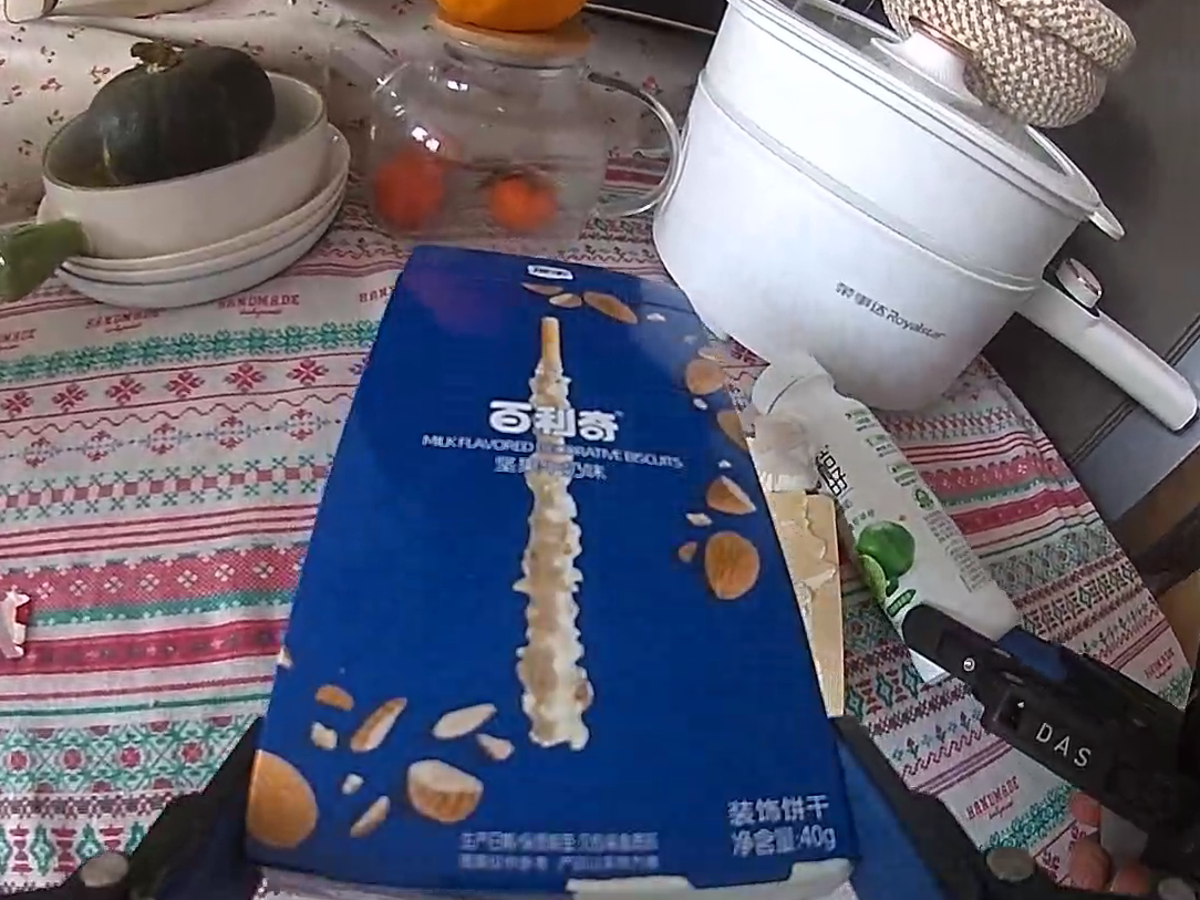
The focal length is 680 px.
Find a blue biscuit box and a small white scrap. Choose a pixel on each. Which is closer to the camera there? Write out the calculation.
Blue biscuit box: pixel (547, 693), depth ≈ 10.1 cm
Small white scrap: pixel (6, 628), depth ≈ 18.5 cm
Comparison: 10.1 < 18.5
Answer: blue biscuit box
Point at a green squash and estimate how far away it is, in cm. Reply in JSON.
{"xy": [196, 107], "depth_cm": 23.2}
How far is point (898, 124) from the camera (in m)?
0.212
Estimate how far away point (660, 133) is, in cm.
45.5
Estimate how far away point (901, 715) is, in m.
0.257
